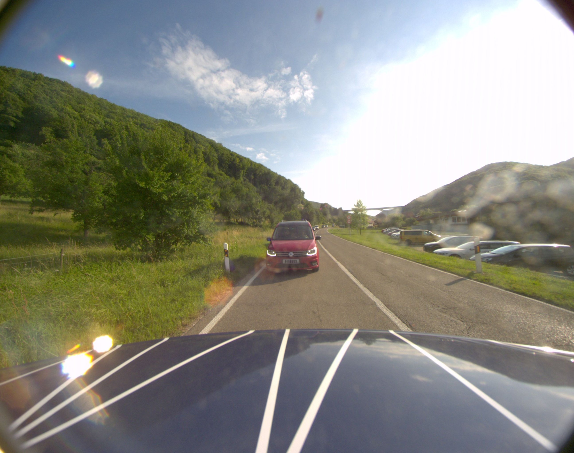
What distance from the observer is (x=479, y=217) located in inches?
1371

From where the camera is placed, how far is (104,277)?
6.68 metres

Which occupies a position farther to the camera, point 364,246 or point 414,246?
point 414,246

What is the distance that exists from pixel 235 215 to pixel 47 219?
20.4m

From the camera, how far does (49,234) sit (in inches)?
583

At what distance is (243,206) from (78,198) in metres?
25.2

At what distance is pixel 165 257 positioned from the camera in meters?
8.86

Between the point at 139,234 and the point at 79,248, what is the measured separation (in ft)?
28.9

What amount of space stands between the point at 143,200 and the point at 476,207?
39.8 metres

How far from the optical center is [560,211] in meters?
20.2

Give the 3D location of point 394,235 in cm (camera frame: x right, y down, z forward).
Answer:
(2014, 135, 3833)

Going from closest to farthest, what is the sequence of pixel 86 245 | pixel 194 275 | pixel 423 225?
pixel 194 275, pixel 86 245, pixel 423 225

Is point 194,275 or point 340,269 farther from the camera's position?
point 340,269

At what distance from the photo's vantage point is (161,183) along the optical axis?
29.0 ft

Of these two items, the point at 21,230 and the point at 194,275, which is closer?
the point at 194,275

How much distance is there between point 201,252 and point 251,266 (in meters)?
6.27

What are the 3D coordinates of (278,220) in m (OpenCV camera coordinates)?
(-2.19, -1.76, 44.25)

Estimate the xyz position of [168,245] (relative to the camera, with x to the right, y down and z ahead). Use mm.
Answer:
(-5809, 806, 9806)

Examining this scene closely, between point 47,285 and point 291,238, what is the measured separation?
25.0 feet

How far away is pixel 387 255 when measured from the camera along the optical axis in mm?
11133

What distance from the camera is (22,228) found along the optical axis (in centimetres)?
1597

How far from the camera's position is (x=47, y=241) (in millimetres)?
13348

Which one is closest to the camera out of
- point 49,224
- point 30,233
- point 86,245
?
point 86,245
